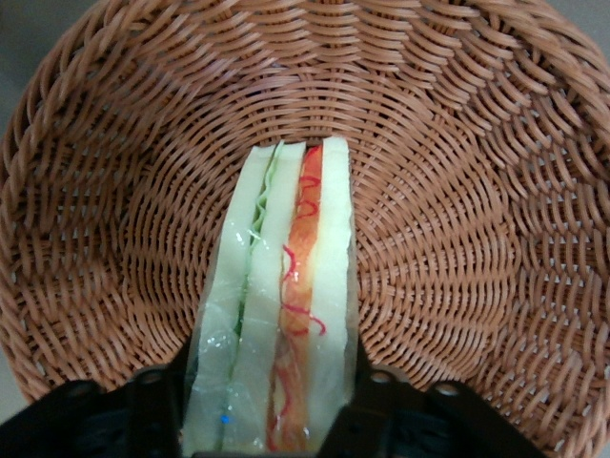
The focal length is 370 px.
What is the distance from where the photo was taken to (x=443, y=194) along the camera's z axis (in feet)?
0.612

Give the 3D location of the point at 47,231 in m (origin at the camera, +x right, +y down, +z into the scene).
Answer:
(-0.124, -0.001, 0.174)

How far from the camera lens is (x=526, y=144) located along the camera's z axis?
0.165 m

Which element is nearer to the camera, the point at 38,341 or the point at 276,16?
the point at 276,16

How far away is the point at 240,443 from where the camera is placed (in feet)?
0.344

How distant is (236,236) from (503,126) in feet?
0.424

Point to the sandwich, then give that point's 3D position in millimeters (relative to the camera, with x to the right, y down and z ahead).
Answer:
[281, 315], at (-9, 27, 122)

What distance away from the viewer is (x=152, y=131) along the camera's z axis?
0.600 feet

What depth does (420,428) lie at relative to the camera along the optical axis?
0.102 metres

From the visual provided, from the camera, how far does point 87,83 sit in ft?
0.487

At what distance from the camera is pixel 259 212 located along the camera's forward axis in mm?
148

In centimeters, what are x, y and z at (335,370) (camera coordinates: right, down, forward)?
(0.8, 4.2, 11.3)

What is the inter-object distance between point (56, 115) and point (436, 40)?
0.520ft

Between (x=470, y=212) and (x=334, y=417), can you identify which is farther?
(x=470, y=212)

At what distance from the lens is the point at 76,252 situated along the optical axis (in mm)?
189

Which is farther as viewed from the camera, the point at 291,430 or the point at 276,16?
the point at 276,16

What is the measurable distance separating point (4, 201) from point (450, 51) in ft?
0.650

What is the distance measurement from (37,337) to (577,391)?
257 millimetres
